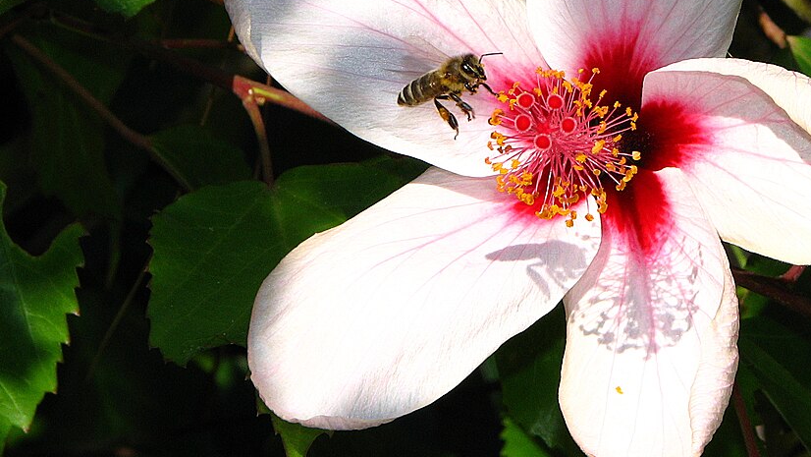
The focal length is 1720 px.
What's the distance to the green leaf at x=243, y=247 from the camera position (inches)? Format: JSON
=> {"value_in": 9.5}
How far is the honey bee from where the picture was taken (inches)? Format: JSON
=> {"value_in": 9.1}
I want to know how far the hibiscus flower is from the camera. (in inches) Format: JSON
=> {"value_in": 9.4}
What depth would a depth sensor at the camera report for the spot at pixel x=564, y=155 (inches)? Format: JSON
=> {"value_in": 9.4}
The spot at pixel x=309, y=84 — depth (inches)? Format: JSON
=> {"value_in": 9.1}
